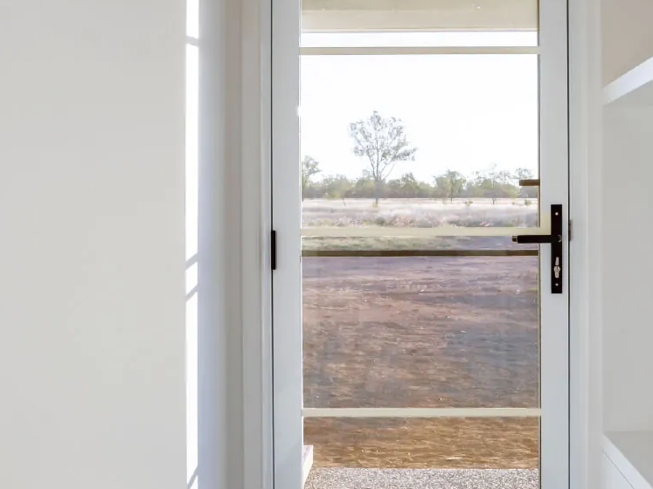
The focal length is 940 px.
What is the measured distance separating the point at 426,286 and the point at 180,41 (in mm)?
1021

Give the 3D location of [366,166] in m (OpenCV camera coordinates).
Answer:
(0.12, -0.22, 2.69)

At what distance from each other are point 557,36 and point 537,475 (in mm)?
1252

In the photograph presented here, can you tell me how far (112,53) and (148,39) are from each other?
0.08 meters

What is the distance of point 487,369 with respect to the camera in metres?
2.65

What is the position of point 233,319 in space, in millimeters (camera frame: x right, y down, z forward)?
(-243, 205, 2621)

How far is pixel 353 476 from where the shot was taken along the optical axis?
2.68 m

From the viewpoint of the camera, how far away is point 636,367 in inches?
98.2

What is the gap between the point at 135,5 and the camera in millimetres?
2082

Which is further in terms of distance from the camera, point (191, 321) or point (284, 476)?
point (284, 476)

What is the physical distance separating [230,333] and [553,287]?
2.97 ft

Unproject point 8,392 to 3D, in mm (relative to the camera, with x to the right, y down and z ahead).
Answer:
(-676, 321, 2121)

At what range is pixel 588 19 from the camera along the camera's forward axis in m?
2.52

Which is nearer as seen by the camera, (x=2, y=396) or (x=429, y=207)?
(x=2, y=396)

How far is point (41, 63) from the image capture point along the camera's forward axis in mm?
2106

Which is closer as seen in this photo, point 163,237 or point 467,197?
point 163,237

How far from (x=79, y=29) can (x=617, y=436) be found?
1676 millimetres

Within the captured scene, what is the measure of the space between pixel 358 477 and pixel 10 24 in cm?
149

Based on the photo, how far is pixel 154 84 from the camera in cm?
208

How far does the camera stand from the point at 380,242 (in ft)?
8.80

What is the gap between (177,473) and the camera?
6.81 feet
